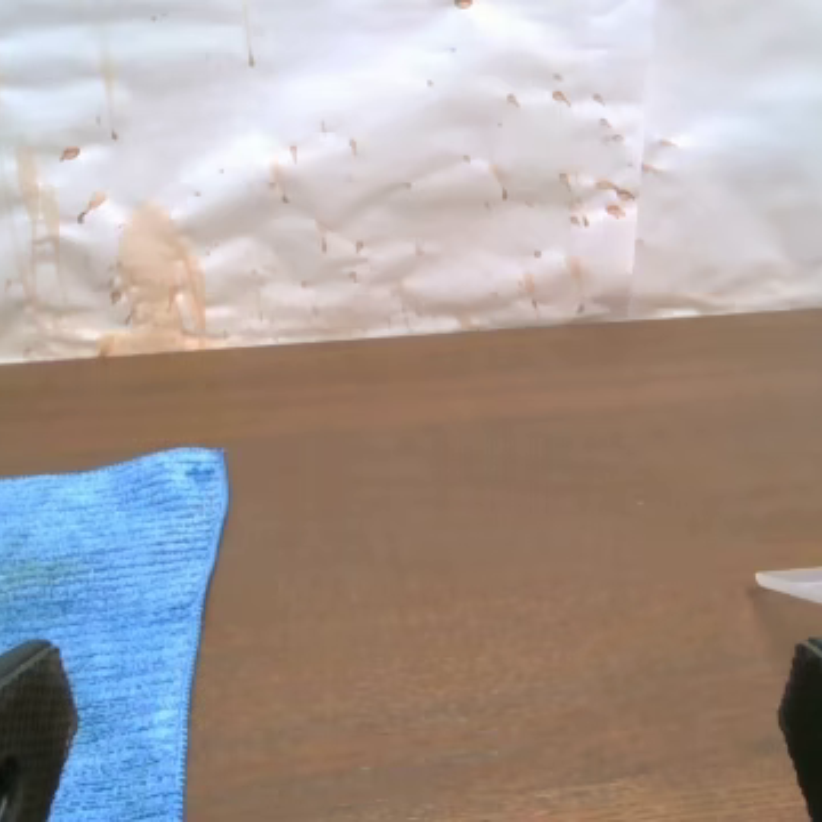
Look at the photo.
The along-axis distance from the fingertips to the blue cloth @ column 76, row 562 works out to 0.222 m.
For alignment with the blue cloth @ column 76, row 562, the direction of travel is left.
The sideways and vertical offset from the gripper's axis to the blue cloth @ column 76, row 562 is 0.185 m to the left and 0.164 m down.
